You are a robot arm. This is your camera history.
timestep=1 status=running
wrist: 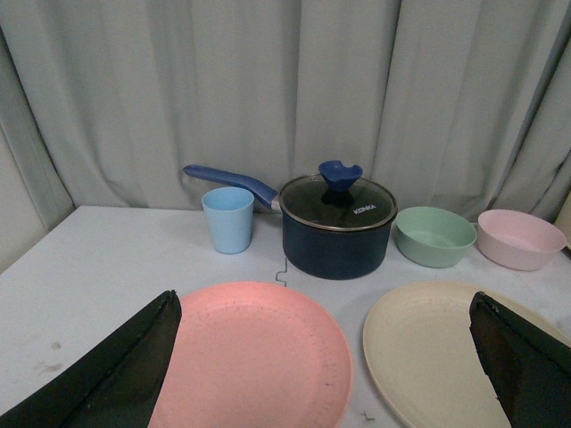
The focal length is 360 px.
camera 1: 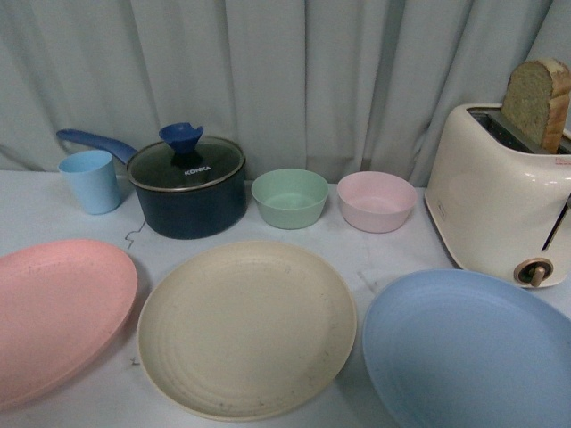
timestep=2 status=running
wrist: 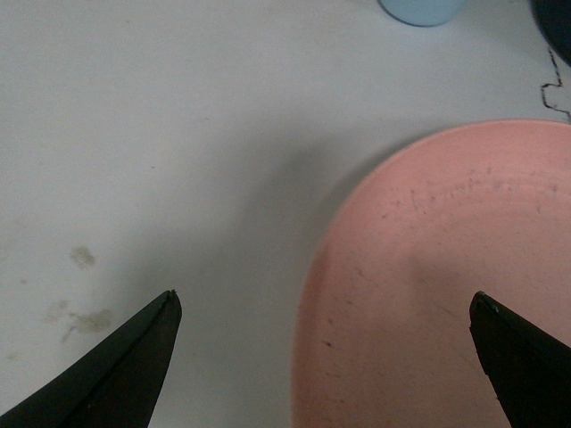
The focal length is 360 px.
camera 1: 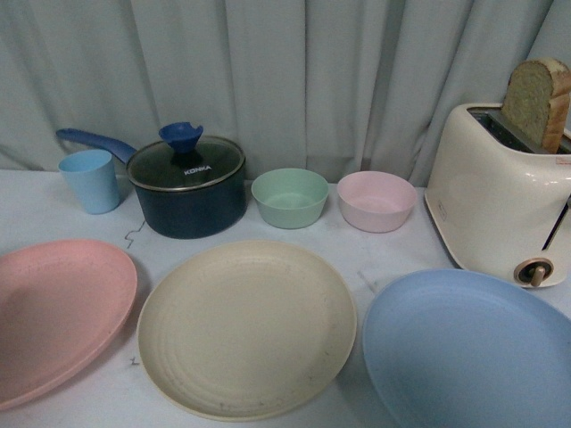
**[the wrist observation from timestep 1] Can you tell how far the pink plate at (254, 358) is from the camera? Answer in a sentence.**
It's 385 millimetres away.

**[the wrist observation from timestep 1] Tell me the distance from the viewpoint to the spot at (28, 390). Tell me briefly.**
Close to 355 millimetres.

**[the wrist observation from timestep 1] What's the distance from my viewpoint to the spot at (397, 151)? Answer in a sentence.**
The depth is 553 millimetres.

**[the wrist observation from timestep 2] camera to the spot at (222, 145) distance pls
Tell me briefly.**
192 millimetres, roughly.

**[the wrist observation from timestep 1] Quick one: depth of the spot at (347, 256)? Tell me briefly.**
Estimated at 479 millimetres.

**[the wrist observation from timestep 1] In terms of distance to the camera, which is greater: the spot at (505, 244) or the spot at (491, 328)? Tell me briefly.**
Probably the spot at (505, 244).

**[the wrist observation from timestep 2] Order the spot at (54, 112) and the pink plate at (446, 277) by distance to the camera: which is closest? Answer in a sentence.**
I'd say the pink plate at (446, 277).

